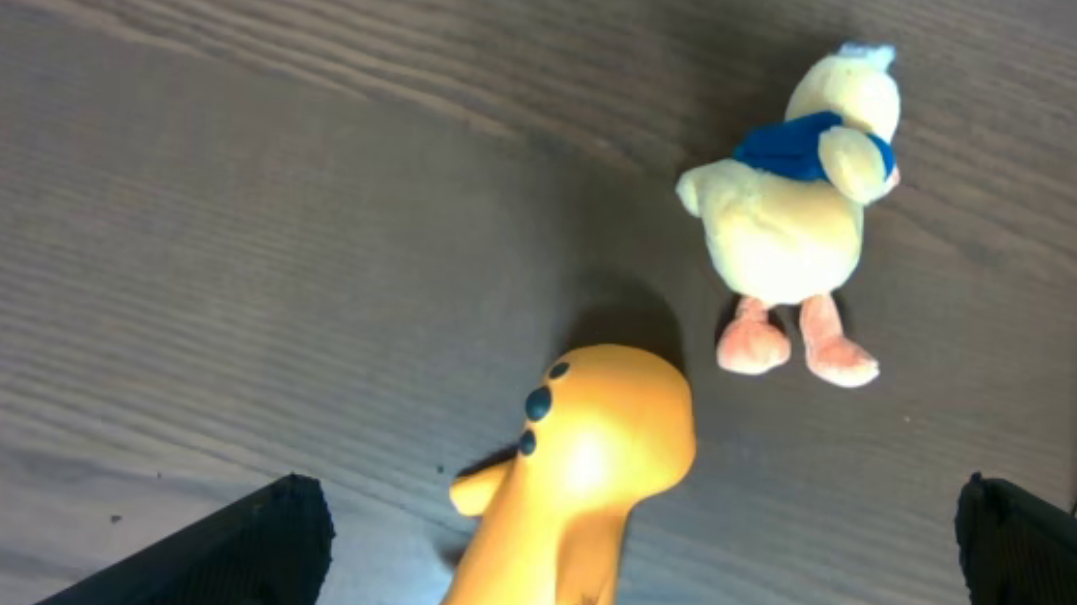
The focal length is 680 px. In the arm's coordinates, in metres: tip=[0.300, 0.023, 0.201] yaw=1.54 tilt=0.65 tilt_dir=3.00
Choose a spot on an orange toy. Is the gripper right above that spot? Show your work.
Orange toy: pixel (572, 506)
Spot straight below the gripper: (600, 446)
Gap right in the picture ≈ -0.010 m
Gap up in the picture ≈ -0.021 m
Picture right, in the arm's axes = (cos(yaw), sin(yaw)) = (cos(1.54), sin(1.54)) = (0.031, 1.000)
Picture up, in the arm's axes = (-sin(yaw), cos(yaw)) = (-1.000, 0.031)
Move = gap right × picture right + gap up × picture up = -0.010 × (0.031, 1.000) + (-0.021) × (-1.000, 0.031) = (0.021, -0.011) m
Target = tip + move = (0.300, 0.023) + (0.021, -0.011) = (0.321, 0.012) m
Length of the move = √(0.021² + (-0.011)²) = 0.024 m
Lined up (within 0.02 m)? 0.024 ≥ 0.02, so no
